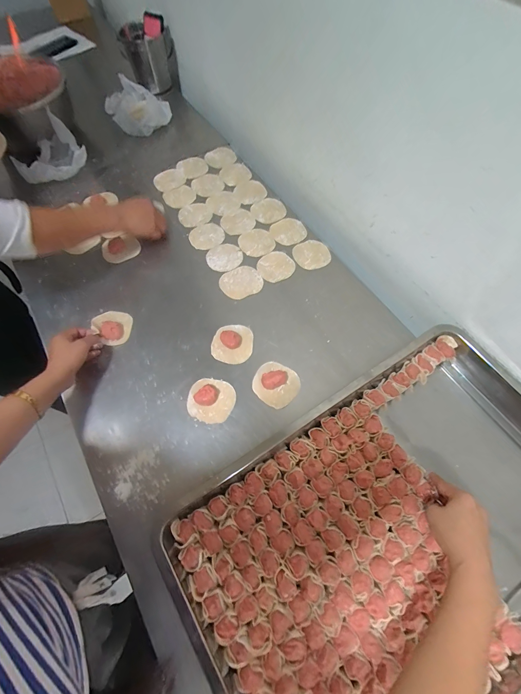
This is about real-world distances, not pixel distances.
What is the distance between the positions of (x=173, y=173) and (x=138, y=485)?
713 mm

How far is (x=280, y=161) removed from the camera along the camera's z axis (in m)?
0.77

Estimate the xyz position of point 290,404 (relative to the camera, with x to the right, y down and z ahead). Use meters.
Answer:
(0.052, 0.099, 0.530)

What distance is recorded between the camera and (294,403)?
20.86 inches

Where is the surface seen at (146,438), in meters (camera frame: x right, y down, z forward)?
(-0.189, 0.151, 0.510)

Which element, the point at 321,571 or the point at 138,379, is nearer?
the point at 321,571

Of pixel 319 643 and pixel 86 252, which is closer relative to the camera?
pixel 319 643

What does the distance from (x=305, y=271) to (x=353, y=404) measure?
29.9 centimetres

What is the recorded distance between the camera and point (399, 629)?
0.38 metres

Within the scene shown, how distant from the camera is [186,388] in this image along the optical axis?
543 mm

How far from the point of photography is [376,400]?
49.9cm

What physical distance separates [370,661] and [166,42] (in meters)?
1.30

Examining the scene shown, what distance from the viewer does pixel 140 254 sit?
0.69m

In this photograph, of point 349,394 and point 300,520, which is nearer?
point 300,520

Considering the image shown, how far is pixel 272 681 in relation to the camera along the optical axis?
1.170 ft

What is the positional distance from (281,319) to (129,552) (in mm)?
448

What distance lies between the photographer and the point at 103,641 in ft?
1.18

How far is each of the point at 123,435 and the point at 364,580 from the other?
16.14 inches

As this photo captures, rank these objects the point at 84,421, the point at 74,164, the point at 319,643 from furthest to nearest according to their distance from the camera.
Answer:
1. the point at 74,164
2. the point at 84,421
3. the point at 319,643

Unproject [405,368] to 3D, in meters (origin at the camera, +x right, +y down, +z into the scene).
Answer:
(0.247, 0.036, 0.524)

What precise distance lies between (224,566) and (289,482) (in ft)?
0.44

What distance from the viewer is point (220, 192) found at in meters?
0.74

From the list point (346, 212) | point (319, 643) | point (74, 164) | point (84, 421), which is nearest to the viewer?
point (319, 643)
